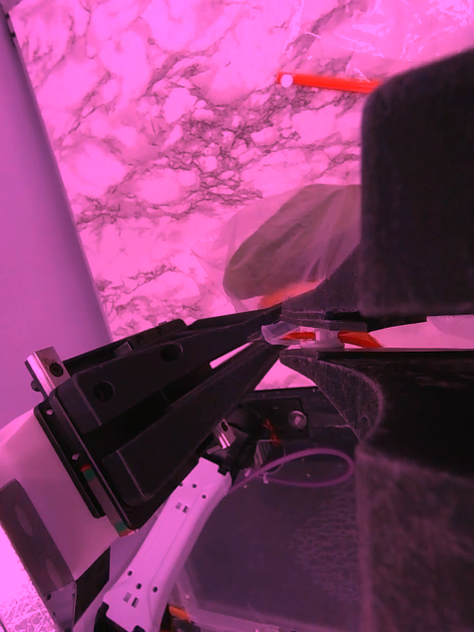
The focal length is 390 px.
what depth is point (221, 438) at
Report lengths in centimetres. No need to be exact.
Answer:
22 centimeters
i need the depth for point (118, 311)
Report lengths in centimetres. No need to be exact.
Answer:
72 centimeters
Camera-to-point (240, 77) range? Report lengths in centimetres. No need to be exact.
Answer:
52 centimeters
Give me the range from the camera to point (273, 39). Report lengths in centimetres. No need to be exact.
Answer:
49 centimeters
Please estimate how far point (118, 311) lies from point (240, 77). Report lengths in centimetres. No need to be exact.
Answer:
43 centimeters
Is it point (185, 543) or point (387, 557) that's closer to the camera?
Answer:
point (387, 557)
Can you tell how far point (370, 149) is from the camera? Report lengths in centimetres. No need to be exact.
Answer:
3 centimeters
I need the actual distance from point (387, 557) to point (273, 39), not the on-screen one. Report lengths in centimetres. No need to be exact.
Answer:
59 centimeters
